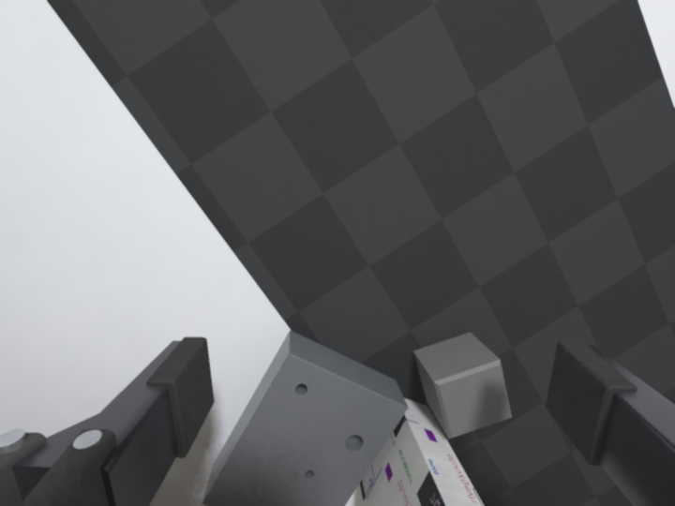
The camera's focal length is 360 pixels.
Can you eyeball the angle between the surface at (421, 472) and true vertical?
0°

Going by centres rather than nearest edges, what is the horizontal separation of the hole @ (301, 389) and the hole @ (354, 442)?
4 centimeters

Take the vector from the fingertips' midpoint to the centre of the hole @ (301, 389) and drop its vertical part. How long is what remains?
4 centimeters

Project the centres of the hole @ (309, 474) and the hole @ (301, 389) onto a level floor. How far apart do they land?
4 centimeters

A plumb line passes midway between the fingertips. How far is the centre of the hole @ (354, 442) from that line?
6 centimeters

